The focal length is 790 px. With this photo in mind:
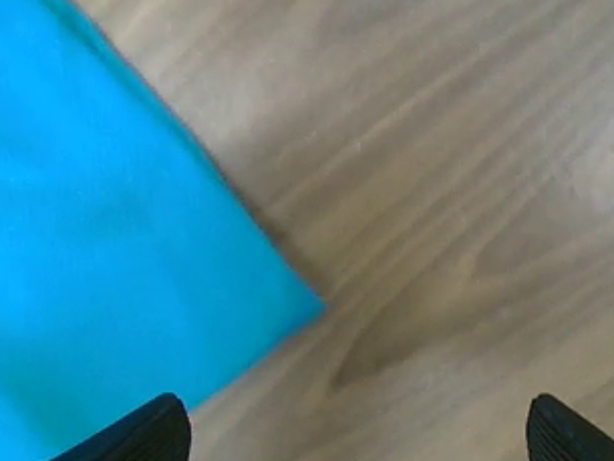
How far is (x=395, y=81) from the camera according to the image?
0.182m

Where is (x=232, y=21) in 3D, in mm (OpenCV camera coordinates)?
(-16, -46, 182)

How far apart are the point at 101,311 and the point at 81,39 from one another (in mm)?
62

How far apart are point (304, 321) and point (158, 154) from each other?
0.171 feet

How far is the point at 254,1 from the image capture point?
181 millimetres

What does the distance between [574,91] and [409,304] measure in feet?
0.208

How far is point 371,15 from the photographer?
0.590 ft

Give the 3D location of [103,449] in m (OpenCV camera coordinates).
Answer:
(-0.029, 0.031, 0.113)

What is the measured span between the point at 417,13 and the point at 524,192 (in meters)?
0.048

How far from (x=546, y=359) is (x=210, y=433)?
0.291 feet

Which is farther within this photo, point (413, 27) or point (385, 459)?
point (385, 459)

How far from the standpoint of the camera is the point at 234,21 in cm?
18.2

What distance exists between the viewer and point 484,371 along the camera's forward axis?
0.195 metres

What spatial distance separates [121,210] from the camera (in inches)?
7.45

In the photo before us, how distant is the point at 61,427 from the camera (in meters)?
0.203

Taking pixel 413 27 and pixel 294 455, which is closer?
pixel 413 27

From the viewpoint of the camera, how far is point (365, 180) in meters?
0.187

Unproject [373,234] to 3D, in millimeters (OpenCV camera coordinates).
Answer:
(16, 1, 190)

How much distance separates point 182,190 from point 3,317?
0.054m

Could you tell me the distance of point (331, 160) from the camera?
187 mm
